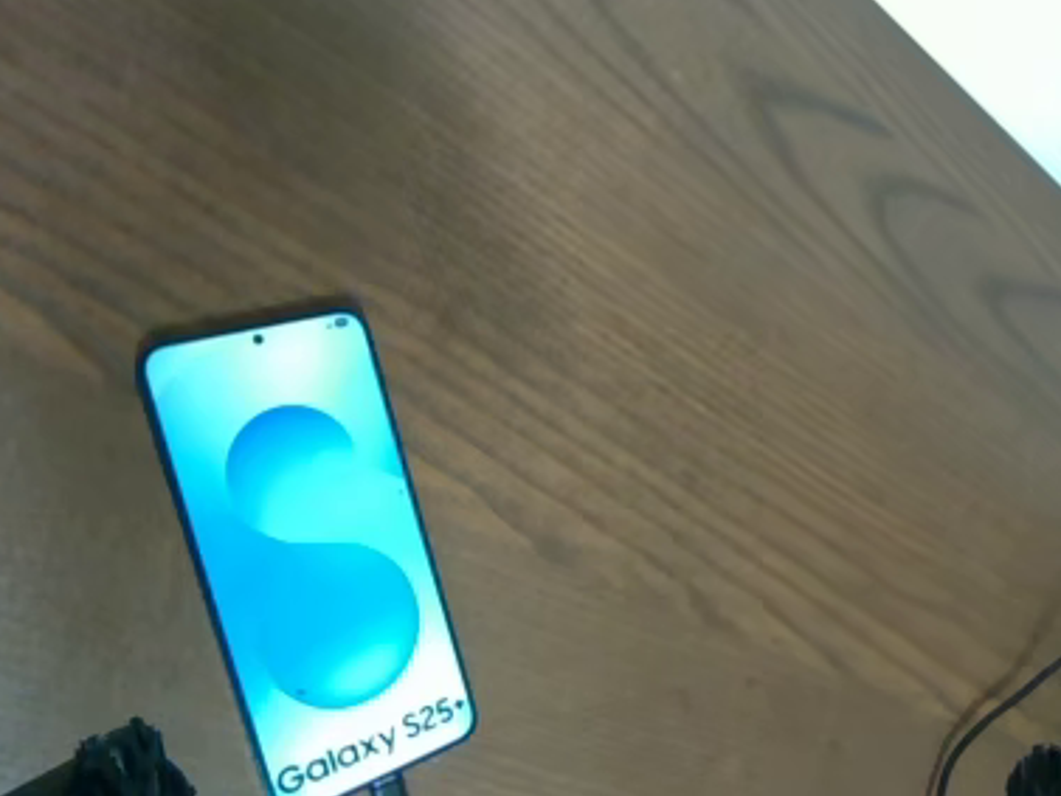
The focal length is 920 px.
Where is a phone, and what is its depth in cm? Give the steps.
Location: (265, 400)
Edges: (242, 321), (383, 775)
Size in pixels = √((383 − 242)² + (775 − 321)²) = 475 px
Real size ≈ 15.8 cm
Depth = focal length × real size ÷ size in pixels = 920 × 15.8 ÷ 475 = 30.6 cm
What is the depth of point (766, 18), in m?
0.45
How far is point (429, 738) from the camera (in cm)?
32.0
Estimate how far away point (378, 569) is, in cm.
31.2
